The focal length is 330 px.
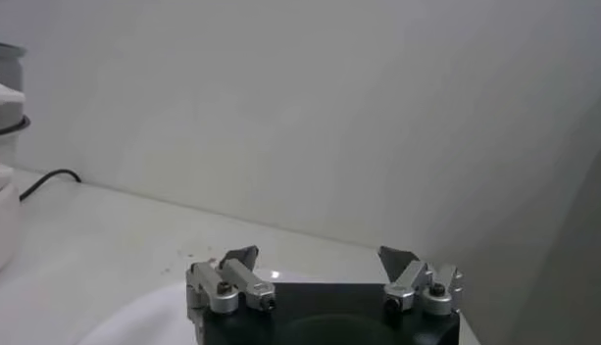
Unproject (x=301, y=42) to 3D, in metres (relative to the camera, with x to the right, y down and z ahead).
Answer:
(0.002, -0.197, 0.498)

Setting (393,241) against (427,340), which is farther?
(393,241)

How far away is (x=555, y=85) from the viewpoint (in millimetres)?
468

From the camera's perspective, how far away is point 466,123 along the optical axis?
49.3 cm

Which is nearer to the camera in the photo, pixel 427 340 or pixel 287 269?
pixel 427 340

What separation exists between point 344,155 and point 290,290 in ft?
1.26

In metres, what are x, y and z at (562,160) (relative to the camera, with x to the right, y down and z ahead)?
(0.400, -0.019, 0.488)

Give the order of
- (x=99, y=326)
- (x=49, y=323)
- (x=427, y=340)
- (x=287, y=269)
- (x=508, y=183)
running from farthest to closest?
(x=508, y=183) > (x=287, y=269) > (x=49, y=323) > (x=99, y=326) > (x=427, y=340)

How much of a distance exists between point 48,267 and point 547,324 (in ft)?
2.42

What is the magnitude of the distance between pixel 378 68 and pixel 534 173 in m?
0.29

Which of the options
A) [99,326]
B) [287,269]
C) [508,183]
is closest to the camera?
[99,326]

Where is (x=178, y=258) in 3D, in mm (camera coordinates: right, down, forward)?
(-157, 111, 417)

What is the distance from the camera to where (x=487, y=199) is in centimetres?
51.4

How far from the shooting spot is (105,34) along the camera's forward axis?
1.761ft

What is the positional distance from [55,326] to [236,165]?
327mm

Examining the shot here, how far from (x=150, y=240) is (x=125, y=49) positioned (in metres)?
0.32

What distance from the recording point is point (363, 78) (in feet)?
1.64

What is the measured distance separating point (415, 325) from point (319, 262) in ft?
1.16

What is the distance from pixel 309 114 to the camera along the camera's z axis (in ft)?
1.70

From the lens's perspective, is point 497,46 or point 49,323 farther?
point 497,46

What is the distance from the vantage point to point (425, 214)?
53.1 centimetres

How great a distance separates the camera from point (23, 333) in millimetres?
264

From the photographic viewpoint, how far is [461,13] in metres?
0.46
